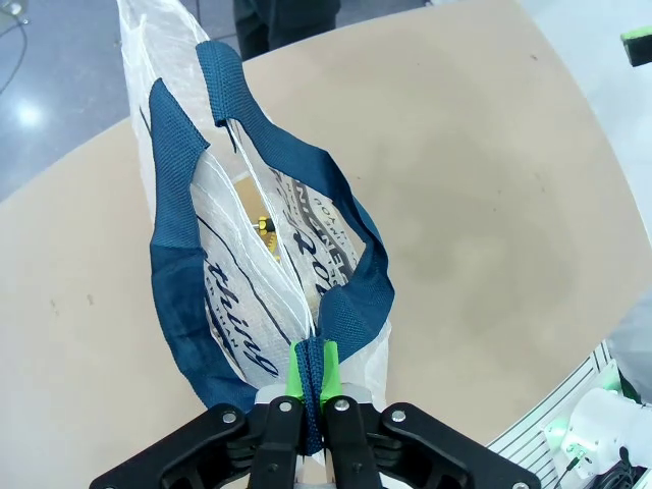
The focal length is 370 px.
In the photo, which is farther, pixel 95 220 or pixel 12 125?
pixel 12 125

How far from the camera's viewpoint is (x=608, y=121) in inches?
20.08

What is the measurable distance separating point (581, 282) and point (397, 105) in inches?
15.31

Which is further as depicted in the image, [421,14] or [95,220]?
[421,14]

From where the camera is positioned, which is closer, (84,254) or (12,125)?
(84,254)

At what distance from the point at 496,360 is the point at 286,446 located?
17.49 inches

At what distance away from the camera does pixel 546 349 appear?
1.497 feet

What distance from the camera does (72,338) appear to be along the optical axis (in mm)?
375

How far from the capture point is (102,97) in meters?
1.32

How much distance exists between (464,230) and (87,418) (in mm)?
537

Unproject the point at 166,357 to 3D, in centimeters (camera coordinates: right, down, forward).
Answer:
(-17.5, 12.0, 38.9)

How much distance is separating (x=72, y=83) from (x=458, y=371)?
182.8cm

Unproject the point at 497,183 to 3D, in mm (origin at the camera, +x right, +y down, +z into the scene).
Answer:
(245, -93, 459)

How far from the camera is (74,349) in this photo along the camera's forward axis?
374mm

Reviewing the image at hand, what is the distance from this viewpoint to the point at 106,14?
1.35 m

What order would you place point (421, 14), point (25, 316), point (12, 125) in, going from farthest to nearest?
point (12, 125) > point (421, 14) > point (25, 316)

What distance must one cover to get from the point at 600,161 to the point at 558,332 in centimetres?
31.2

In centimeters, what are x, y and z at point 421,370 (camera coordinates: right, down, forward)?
(12.6, 14.5, 42.7)

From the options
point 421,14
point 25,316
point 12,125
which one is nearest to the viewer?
point 25,316

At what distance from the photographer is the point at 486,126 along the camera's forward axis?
46.4 centimetres

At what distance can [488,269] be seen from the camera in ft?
1.47

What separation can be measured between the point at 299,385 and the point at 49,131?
176.9 cm

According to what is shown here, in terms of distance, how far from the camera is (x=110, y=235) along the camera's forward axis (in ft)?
1.29
